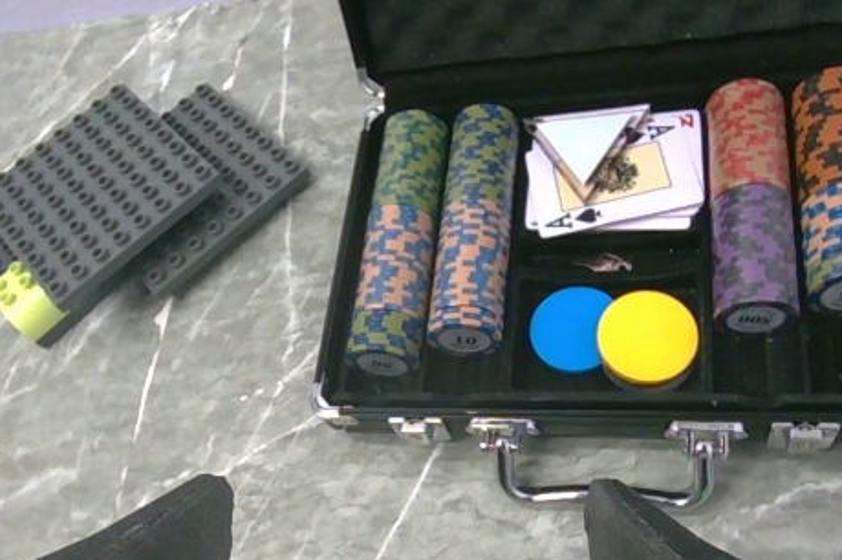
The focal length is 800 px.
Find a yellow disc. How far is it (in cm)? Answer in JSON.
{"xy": [650, 335], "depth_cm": 40.2}
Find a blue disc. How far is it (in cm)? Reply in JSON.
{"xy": [564, 326], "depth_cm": 42.6}
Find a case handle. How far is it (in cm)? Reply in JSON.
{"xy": [703, 440], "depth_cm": 36.3}
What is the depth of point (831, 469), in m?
0.376
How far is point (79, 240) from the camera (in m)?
0.490
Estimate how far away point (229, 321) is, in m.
0.501
